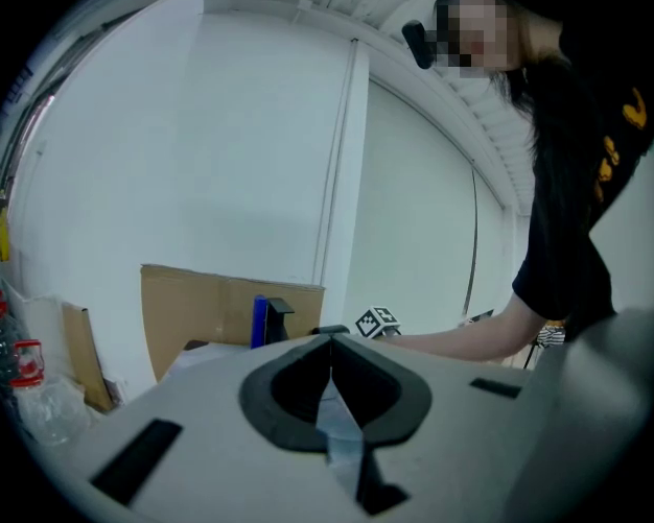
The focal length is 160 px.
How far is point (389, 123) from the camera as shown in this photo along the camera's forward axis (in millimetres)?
831

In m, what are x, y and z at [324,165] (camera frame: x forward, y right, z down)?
(0.527, -0.010, -0.355)

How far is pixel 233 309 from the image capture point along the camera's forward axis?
16.40 inches

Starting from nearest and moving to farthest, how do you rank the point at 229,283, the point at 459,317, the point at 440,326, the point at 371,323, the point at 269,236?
the point at 371,323 < the point at 229,283 < the point at 269,236 < the point at 440,326 < the point at 459,317

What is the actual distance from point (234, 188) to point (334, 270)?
424 mm

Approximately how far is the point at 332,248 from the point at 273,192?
0.271 metres

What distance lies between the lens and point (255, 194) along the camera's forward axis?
1.482 feet

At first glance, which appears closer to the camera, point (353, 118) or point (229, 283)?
point (229, 283)

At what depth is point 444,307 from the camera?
1.178 m

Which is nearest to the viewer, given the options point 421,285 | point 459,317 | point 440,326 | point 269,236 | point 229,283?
point 229,283

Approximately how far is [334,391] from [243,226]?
575mm

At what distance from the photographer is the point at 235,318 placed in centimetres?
41.8

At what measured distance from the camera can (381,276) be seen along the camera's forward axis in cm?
86.4

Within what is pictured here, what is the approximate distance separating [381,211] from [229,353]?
918mm

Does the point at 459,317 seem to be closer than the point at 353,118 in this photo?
No

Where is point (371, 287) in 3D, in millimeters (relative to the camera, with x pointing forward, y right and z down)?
(844, 244, 145)

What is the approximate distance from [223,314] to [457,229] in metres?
1.728

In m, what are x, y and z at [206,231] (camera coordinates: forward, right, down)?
(0.406, -0.365, -0.090)

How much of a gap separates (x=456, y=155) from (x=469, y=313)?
1.814 metres

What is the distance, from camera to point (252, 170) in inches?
17.33

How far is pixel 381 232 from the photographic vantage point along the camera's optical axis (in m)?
0.841

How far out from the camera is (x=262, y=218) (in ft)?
1.530

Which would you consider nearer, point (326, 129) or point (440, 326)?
point (326, 129)
